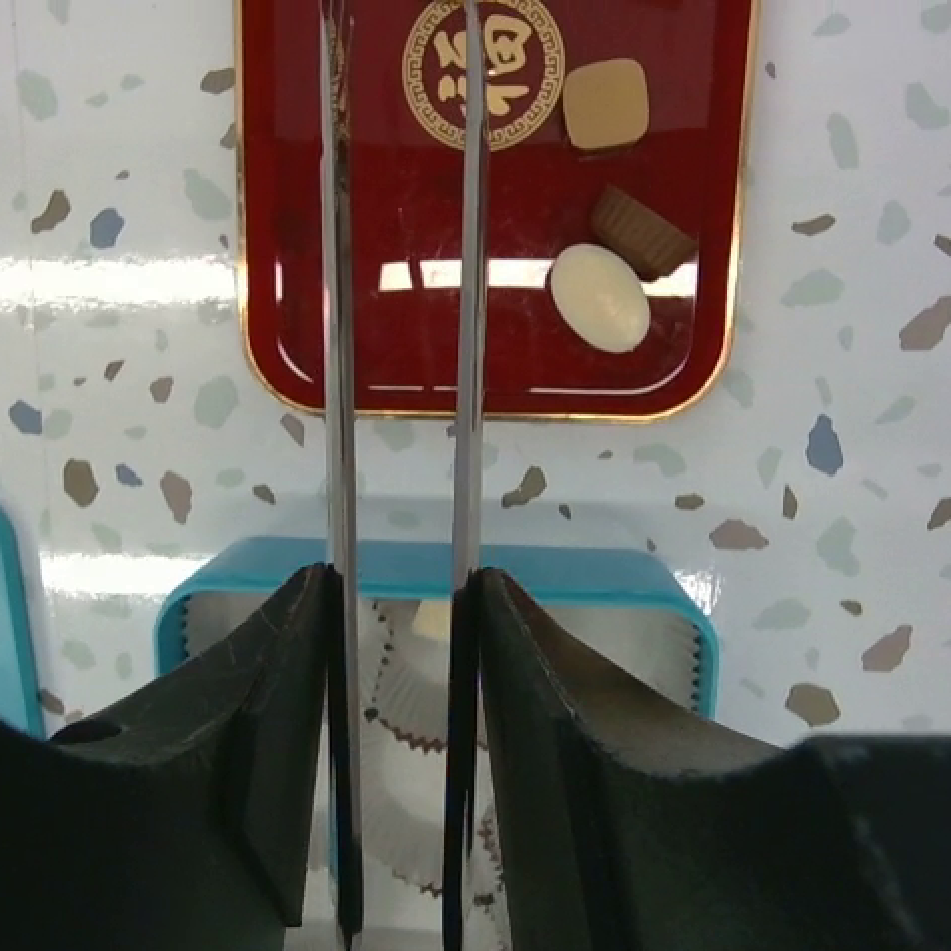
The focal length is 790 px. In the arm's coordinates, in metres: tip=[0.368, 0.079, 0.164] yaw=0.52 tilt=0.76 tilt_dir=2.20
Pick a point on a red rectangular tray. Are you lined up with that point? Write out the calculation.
Red rectangular tray: at (689, 45)
Spot straight below the gripper: (449, 492)
Error right in the image ≈ 0.081 m
Error up in the image ≈ 0.154 m
Image right, in the arm's axes = (cos(yaw), sin(yaw)) = (cos(0.52), sin(0.52)) = (0.868, 0.497)
Image up, in the arm's axes = (-sin(yaw), cos(yaw)) = (-0.497, 0.868)
Move = error right * image right + error up * image up = 0.081 * (0.868, 0.497) + 0.154 * (-0.497, 0.868) = (-0.006, 0.174) m
Target = tip + move = (0.368, 0.079) + (-0.006, 0.174) = (0.362, 0.253) m
Distance to move = sqrt((-0.006)^2 + 0.174^2) = 0.174 m
Lined up (within 0.02 m)? 0.174 >= 0.02, so no
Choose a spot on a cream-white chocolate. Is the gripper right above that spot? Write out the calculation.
Cream-white chocolate: at (601, 301)
Spot straight below the gripper: (449, 492)
Error right in the image ≈ 0.051 m
Error up in the image ≈ 0.067 m
Image right, in the arm's axes = (cos(yaw), sin(yaw)) = (cos(0.52), sin(0.52)) = (0.868, 0.497)
Image up, in the arm's axes = (-sin(yaw), cos(yaw)) = (-0.497, 0.868)
Move = error right * image right + error up * image up = 0.051 * (0.868, 0.497) + 0.067 * (-0.497, 0.868) = (0.011, 0.084) m
Target = tip + move = (0.368, 0.079) + (0.011, 0.084) = (0.379, 0.163) m
Distance to move = sqrt(0.011^2 + 0.084^2) = 0.085 m
Lined up (within 0.02 m)? 0.085 >= 0.02, so no
